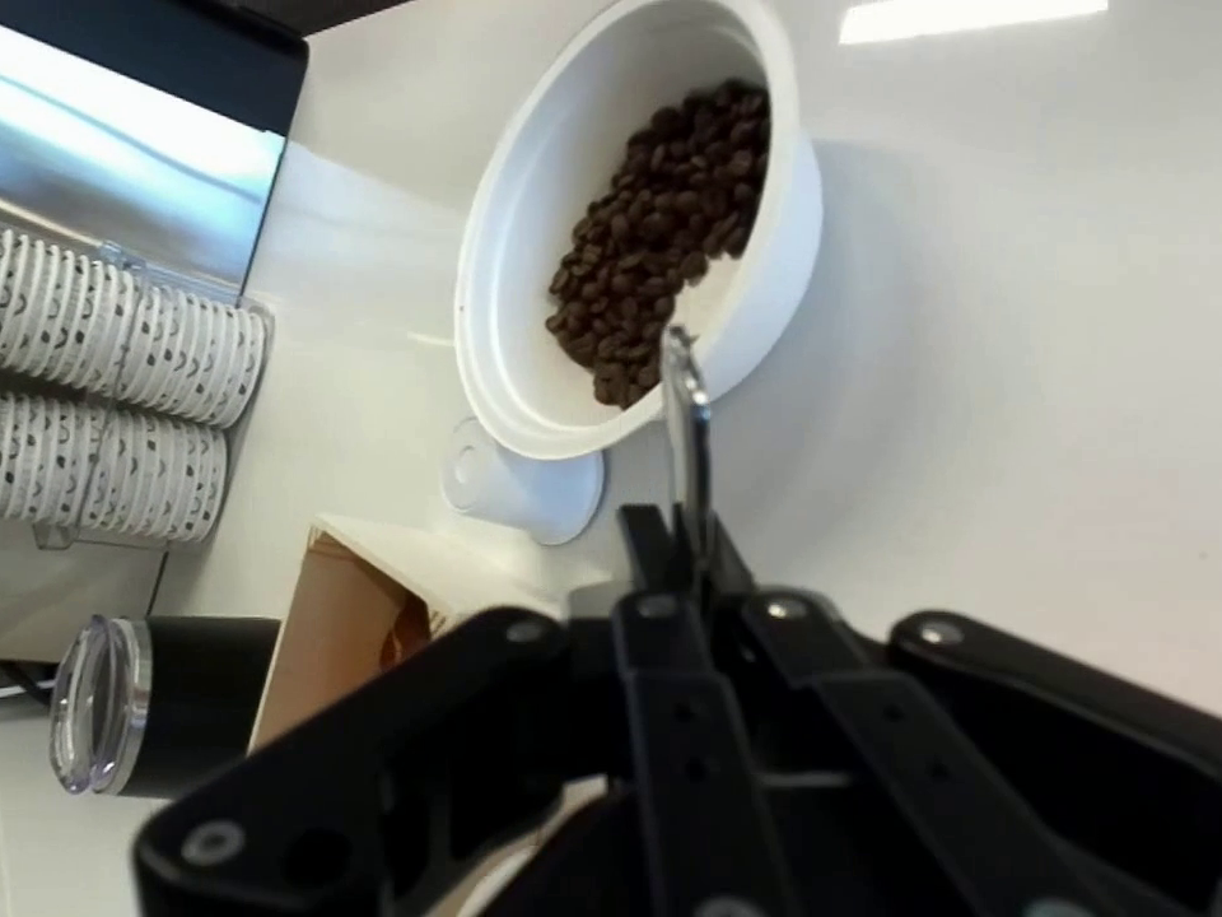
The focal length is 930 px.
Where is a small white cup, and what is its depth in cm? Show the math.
Location: (505, 488)
Endpoints: (443, 463), (598, 505)
Span in the image = √((598 - 443)² + (505 - 463)²) = 161 px
True span ≈ 5.9 cm
Depth = focal length · true span / span in the image = 930 · 5.9 / 161 = 34.1 cm
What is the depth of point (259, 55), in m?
0.727
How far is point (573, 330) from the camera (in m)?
0.345
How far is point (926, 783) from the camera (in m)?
0.086
